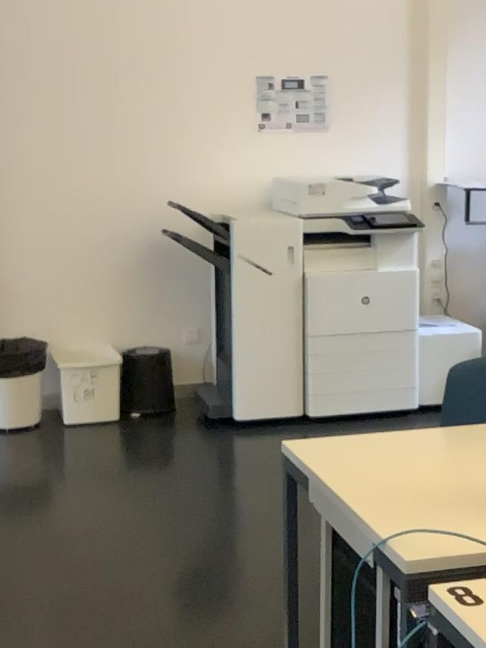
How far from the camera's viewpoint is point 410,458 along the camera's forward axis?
267cm

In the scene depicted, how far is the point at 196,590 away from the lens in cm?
377

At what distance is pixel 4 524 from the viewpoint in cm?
436

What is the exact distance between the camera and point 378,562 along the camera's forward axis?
2.23m

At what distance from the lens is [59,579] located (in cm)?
386

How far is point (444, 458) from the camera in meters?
2.66

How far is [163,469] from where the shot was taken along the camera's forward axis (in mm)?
4990
